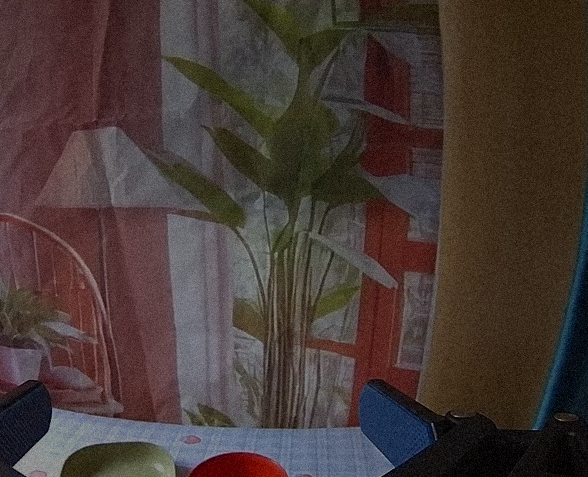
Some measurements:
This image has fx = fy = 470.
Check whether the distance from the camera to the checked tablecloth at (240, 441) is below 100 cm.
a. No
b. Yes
b
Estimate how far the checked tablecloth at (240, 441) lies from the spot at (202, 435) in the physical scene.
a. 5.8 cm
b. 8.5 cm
a
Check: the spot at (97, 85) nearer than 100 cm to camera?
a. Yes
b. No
a
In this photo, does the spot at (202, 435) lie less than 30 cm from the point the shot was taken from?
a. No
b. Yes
a
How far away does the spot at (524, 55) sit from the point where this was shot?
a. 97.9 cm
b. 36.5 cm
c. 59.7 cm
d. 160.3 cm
c
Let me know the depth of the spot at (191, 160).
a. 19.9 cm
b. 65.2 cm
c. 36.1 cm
b
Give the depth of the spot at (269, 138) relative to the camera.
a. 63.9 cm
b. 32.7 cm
a
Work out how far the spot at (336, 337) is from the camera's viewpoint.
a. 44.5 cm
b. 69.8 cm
b
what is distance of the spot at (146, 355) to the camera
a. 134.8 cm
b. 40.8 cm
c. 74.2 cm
c
